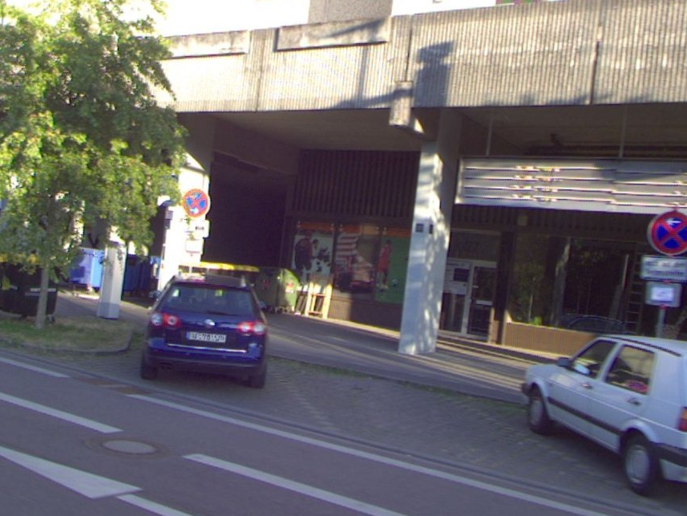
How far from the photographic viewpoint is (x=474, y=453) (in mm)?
8829

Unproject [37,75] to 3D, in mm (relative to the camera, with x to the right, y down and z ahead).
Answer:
(-5313, -3046, 13361)

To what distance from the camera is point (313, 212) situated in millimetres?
25196

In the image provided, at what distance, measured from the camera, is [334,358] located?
14917 mm

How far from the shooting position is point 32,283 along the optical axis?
14.7 metres

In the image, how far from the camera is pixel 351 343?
18.1 metres

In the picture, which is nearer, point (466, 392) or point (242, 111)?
point (466, 392)

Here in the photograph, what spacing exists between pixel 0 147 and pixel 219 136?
949cm

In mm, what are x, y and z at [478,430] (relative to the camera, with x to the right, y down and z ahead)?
(1676, 2093, 10111)

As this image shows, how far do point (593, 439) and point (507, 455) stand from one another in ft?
3.14

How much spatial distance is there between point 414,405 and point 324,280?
1372 cm

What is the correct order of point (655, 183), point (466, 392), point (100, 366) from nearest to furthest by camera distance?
1. point (100, 366)
2. point (466, 392)
3. point (655, 183)

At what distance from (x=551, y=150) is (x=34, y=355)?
13437 millimetres

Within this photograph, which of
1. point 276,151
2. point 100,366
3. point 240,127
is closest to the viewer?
point 100,366

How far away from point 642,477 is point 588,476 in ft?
2.07

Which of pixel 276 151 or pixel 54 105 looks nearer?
pixel 54 105

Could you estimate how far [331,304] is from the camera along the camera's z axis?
24.6m

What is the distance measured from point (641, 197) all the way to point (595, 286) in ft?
50.2

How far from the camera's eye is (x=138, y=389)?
10.3 metres

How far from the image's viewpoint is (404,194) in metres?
23.8

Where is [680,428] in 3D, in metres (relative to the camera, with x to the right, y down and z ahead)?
(3.03, 1.49, 7.49)

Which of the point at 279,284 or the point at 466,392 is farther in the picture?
the point at 279,284

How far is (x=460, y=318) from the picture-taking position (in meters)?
26.2
